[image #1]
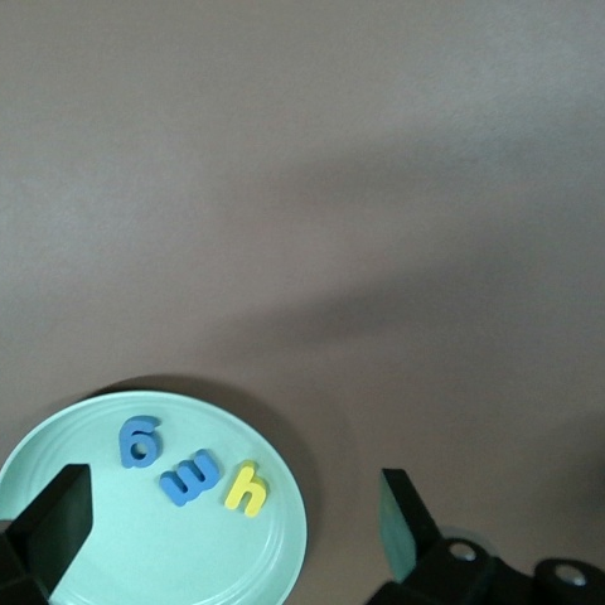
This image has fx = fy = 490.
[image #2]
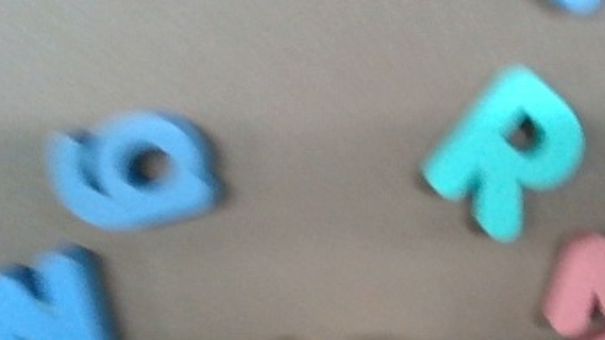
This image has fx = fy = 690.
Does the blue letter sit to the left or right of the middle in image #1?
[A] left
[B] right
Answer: A
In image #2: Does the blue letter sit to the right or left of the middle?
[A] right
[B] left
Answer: A
